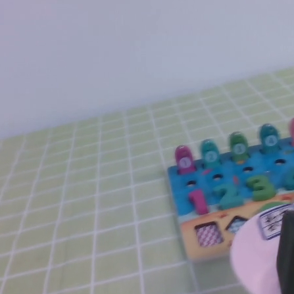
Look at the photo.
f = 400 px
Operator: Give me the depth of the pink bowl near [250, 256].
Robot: 327mm
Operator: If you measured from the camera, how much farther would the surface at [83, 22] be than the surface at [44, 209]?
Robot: 183mm
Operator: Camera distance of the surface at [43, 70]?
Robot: 737mm
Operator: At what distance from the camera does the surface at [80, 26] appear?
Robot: 708mm
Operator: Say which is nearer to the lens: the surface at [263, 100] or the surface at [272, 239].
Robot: The surface at [272, 239]
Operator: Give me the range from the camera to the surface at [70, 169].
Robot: 605mm
